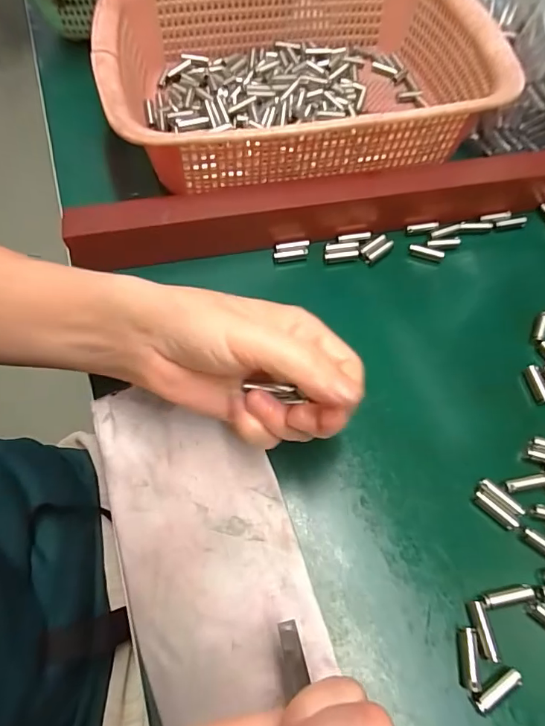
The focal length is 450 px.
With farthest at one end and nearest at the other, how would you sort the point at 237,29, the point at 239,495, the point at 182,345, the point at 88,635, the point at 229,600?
the point at 237,29 → the point at 88,635 → the point at 239,495 → the point at 229,600 → the point at 182,345

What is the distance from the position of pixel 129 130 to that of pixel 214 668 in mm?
299

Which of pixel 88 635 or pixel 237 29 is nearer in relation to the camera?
pixel 88 635

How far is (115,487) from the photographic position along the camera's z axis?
0.242 m

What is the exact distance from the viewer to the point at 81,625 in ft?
1.023

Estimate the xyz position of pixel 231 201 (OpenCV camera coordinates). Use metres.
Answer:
(-0.027, -0.108, 0.301)

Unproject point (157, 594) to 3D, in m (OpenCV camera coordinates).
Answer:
(-0.055, 0.111, 0.216)

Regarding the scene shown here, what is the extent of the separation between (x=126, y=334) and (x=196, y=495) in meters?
0.096

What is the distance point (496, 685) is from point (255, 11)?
519mm

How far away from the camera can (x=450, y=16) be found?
37.9 centimetres

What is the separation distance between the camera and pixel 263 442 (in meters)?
0.223

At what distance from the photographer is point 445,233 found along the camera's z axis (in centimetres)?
34.0

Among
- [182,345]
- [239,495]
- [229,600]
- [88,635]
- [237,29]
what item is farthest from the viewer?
[237,29]

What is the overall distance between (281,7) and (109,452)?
0.415 m

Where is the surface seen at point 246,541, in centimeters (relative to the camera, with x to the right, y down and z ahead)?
(-1.3, 9.4, 23.7)

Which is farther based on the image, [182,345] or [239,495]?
[239,495]

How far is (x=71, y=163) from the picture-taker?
0.499 metres

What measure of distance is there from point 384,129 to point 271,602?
11.98 inches

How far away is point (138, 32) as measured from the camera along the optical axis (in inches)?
15.48

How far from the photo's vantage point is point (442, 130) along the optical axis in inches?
12.94

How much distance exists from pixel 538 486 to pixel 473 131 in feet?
0.988

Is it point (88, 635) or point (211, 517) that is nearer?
point (211, 517)

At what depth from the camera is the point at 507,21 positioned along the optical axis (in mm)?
362
